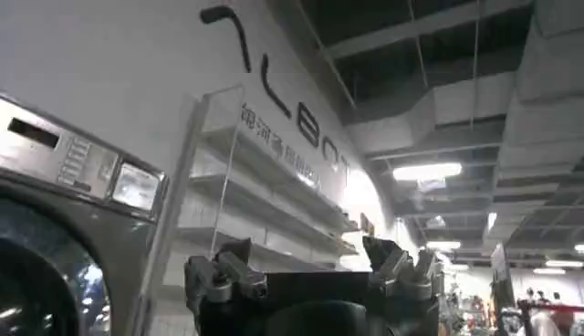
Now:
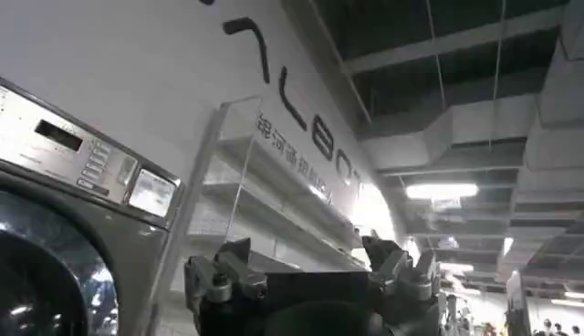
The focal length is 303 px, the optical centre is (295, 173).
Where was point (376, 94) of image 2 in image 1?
[359, 78]
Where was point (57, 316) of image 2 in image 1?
[48, 316]
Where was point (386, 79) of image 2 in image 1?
[368, 63]
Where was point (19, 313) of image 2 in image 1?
[9, 315]
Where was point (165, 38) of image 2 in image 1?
[140, 30]
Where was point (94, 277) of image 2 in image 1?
[83, 275]
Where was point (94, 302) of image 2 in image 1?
[85, 301]
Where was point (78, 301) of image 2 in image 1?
[68, 301]
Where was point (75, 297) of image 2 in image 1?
[65, 296]
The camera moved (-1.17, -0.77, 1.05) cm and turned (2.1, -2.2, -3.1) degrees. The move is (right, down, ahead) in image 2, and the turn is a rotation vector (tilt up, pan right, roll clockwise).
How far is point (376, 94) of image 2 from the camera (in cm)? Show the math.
Match in image 1: (359, 78)
Lens distortion: small
Without the rotation = (359, 78) rotated by (-2.1, 2.2, 3.1) degrees = (375, 93)
Disparity in x = 375 - 376 = -1 px, too small to triangulate
Depth by eye ≈ 594.8 cm
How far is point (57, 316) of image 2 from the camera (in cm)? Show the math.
Match in image 1: (48, 316)
Lens distortion: small
Without the rotation = (48, 316) rotated by (-2.1, 2.2, 3.1) degrees = (55, 312)
Disparity in y = 312 - 316 = -4 px, too small to triangulate
Depth by eye ≈ 60.9 cm
